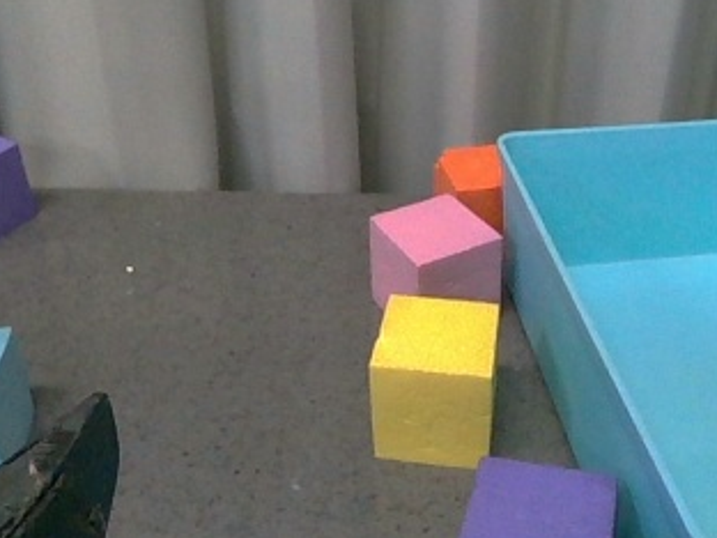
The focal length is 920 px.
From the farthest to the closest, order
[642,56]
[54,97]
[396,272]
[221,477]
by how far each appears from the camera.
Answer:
[54,97] > [642,56] > [396,272] > [221,477]

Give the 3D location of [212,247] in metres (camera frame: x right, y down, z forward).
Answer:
(-0.104, -0.016, 0.660)

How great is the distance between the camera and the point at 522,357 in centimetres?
54.3

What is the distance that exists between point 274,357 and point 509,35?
304mm

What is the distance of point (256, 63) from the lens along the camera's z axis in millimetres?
684

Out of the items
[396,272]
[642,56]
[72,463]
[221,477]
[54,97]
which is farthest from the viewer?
[54,97]

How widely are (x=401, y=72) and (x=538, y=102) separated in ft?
0.379

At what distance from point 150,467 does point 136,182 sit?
304 mm

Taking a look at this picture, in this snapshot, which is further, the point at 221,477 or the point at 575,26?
the point at 575,26

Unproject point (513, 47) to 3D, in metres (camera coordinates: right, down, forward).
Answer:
(0.118, -0.169, 0.685)

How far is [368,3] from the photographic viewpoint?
0.672 meters

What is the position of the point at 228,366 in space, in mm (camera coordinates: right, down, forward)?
(-76, 57, 549)

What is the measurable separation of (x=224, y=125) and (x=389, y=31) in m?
0.152

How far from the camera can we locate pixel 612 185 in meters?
0.593

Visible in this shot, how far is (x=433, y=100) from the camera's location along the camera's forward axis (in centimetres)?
70.8

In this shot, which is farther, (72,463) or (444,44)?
(444,44)

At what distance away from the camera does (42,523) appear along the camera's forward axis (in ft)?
0.274

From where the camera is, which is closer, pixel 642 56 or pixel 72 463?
pixel 72 463

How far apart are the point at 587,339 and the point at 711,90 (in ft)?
1.241

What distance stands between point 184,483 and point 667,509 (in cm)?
24.6

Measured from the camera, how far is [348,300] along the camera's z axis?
60.1 cm

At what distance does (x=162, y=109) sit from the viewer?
691 mm

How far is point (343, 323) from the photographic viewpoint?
0.579 meters
